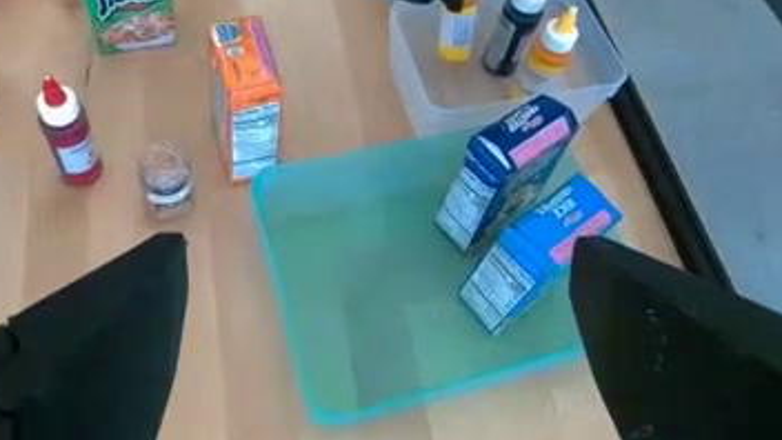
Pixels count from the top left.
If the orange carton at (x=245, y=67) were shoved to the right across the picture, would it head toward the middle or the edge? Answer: the middle
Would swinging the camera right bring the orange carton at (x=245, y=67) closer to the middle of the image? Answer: no
